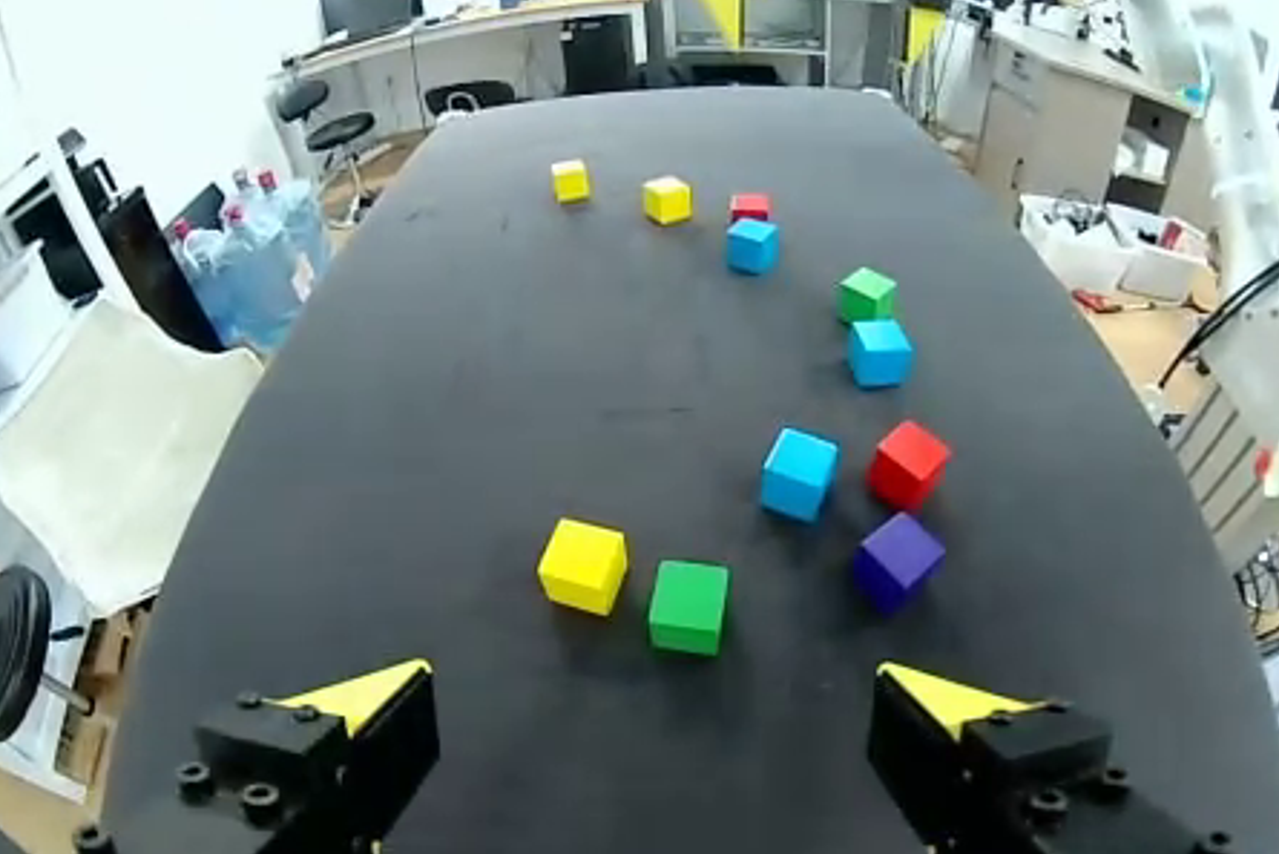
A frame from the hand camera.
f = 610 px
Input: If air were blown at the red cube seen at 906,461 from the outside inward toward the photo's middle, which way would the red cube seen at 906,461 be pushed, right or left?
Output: left
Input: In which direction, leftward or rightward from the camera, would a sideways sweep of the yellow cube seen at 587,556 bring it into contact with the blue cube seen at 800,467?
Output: rightward
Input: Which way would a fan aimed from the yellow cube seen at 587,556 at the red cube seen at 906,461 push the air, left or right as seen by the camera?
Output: right
